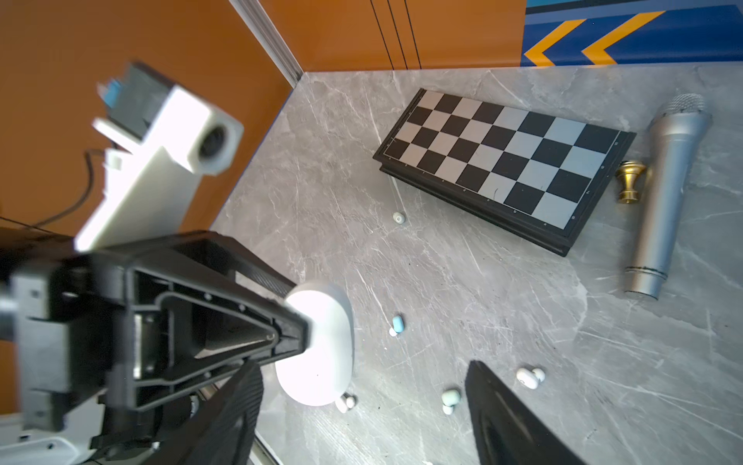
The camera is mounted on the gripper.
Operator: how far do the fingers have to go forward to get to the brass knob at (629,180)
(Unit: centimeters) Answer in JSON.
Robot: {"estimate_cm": 23.9}
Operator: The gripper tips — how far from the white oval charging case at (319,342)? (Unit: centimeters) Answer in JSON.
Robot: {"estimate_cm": 3.9}
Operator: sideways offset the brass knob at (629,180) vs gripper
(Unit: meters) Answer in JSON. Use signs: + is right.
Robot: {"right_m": 0.327}
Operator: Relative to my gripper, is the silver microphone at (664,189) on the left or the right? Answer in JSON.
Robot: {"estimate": "right"}
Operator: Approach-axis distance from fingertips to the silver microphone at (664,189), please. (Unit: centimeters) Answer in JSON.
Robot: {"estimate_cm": 20.7}
